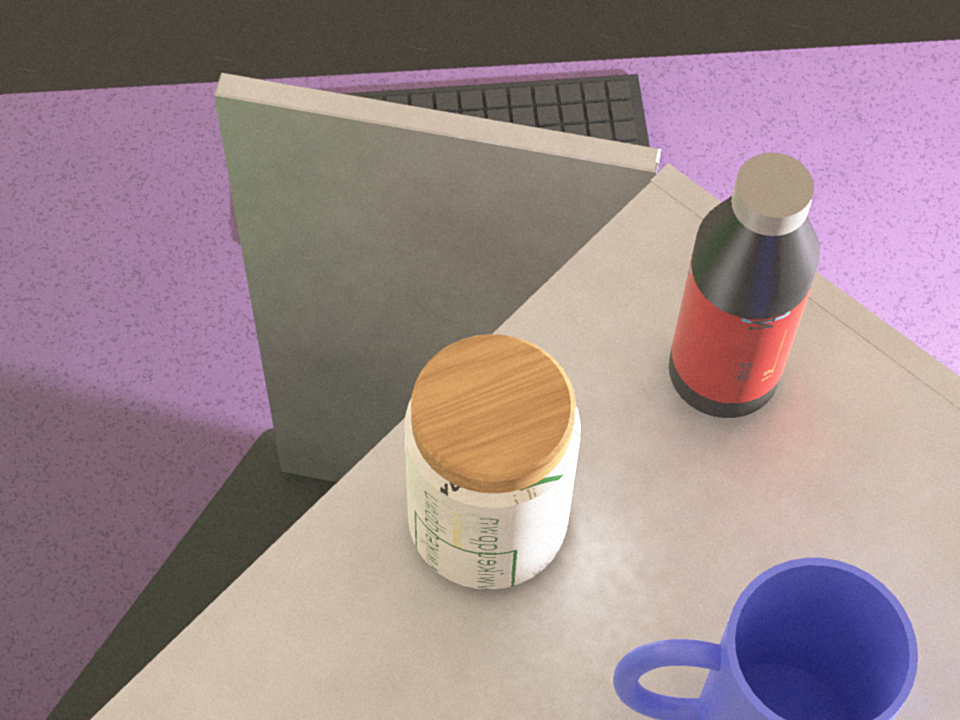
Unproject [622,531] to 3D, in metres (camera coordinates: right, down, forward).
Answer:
(0.062, 0.074, 0.818)

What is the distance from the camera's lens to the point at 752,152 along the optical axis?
4.749 ft

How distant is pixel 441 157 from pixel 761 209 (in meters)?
0.252

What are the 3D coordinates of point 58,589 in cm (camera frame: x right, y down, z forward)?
(-28.3, 15.4, 126.9)

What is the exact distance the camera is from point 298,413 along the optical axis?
122.2 centimetres

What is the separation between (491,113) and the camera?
4.724ft

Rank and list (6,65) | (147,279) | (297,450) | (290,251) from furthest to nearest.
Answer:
(6,65), (147,279), (297,450), (290,251)

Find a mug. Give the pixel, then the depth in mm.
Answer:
(790, 652), 773 mm

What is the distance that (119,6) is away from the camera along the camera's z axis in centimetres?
238.4

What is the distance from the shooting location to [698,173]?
143.7 centimetres

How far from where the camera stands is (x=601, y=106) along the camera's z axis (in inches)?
56.88

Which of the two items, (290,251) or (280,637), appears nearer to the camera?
(280,637)

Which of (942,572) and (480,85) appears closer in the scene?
(942,572)

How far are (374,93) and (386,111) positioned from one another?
1.762 ft

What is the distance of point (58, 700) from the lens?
4.042 ft

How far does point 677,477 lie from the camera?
0.830 metres

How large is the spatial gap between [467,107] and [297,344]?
1.211 feet

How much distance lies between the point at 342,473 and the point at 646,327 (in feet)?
1.533

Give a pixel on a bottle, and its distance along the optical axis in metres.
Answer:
[746,289], 0.750 metres
